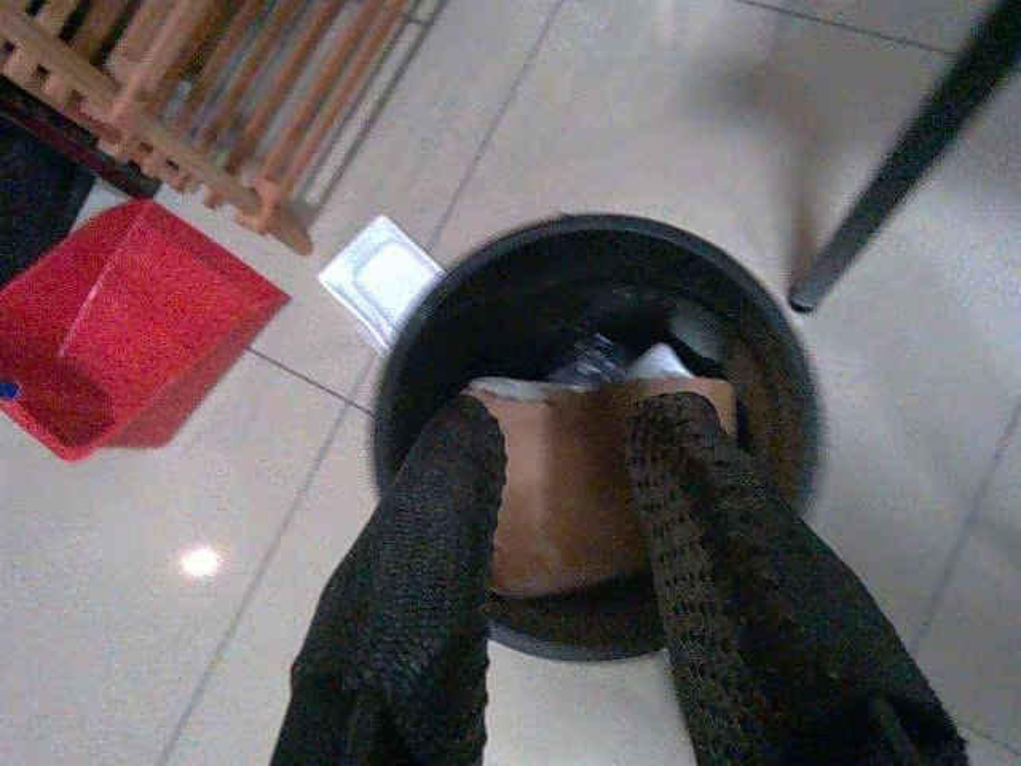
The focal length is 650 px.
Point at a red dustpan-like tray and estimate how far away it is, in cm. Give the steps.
Location: (125, 323)
Opposite edges: (29, 430), (197, 232)
Apparent size = √((197 − 29)² + (430 − 232)²) = 260 px
Physical size ≈ 28.1 cm
Depth = focal length × physical size ÷ apparent size = 650 × 28.1 ÷ 260 = 70.2 cm
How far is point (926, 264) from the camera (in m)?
0.567
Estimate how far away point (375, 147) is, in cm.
74.2
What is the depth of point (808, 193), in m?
0.616
